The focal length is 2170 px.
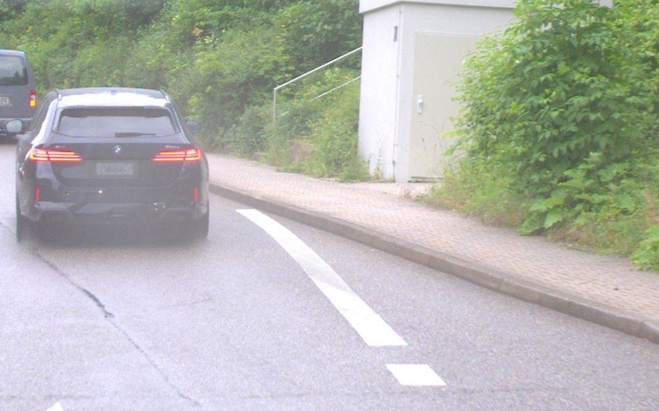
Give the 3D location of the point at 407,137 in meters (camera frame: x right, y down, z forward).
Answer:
(1.10, -0.95, 30.54)

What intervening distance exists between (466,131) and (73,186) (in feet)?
35.8

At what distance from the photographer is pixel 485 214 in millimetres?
23166

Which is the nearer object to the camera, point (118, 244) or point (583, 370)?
point (583, 370)

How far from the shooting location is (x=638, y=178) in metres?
21.5

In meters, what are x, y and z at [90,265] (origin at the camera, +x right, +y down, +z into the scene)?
(-2.20, 0.55, 20.05)

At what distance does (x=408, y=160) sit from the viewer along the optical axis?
30605mm

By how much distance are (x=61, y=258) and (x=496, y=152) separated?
7.01m

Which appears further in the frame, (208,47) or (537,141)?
(208,47)

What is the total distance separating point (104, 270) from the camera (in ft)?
60.2

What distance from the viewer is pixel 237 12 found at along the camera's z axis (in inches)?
1689

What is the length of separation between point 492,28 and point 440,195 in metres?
4.88

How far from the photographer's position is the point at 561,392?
11623 mm

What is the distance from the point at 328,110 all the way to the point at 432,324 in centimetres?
1968

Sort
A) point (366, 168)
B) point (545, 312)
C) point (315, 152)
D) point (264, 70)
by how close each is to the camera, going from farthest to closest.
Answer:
point (264, 70)
point (315, 152)
point (366, 168)
point (545, 312)

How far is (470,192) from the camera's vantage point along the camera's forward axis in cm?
2502

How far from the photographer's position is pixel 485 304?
16028mm

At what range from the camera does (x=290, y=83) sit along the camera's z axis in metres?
38.6

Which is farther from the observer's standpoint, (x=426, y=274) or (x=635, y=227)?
(x=635, y=227)

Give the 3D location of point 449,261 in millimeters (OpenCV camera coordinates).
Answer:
(1038, 483, 18862)

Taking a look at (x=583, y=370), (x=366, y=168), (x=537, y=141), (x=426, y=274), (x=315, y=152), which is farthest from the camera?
(x=315, y=152)

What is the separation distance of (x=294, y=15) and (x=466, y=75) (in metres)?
10.8

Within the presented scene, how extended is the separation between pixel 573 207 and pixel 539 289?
4.78m
